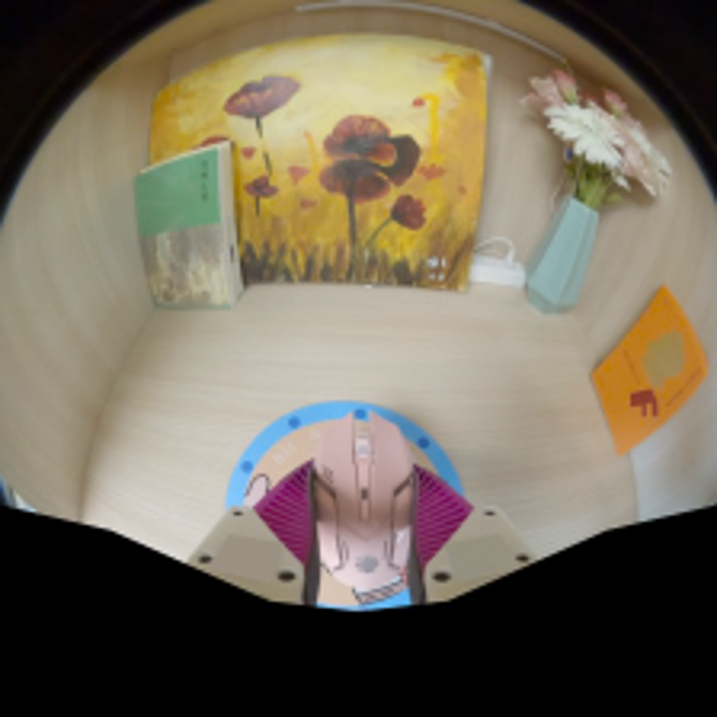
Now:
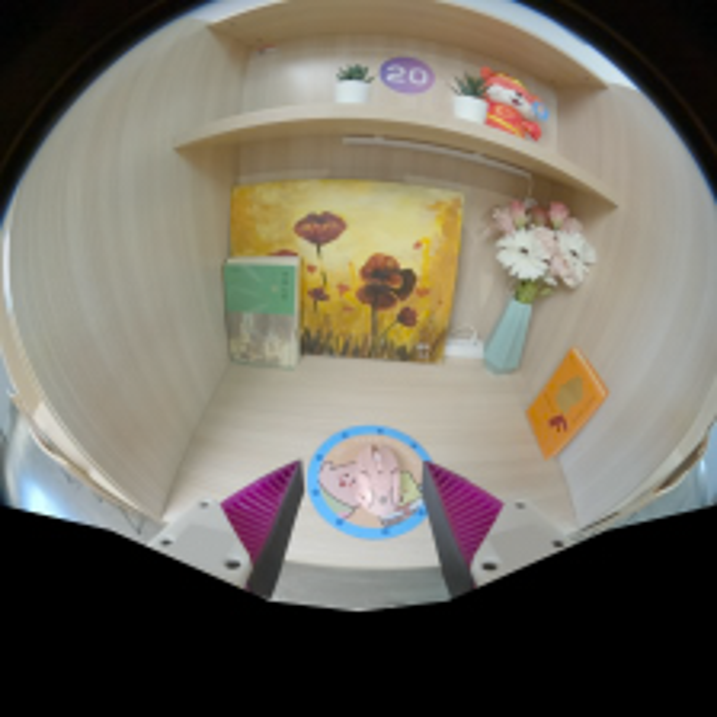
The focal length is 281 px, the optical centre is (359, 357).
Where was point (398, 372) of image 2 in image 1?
[396, 305]
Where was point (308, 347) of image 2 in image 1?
[253, 271]
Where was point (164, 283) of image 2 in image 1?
[40, 220]
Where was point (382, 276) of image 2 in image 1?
[361, 149]
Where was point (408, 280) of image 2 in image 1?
[405, 152]
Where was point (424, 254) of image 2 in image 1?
[429, 115]
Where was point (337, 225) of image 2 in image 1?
[286, 88]
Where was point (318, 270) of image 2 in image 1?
[258, 152]
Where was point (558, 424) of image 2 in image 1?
[644, 403]
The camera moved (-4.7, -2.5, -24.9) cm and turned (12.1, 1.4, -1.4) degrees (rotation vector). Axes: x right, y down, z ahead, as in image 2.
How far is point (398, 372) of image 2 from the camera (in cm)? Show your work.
In image 1: (396, 305)
Lens distortion: small
With the camera's turn undone = (396, 305) rotated by (-12.1, -1.4, 1.4) degrees = (389, 366)
Parallax in x = 389 - 398 = -9 px, too small to triangulate
Estimated depth ~ 63.9 cm
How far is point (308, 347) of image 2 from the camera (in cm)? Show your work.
In image 1: (253, 271)
Lens distortion: too large to triangulate
Estimated depth ~ 65.3 cm
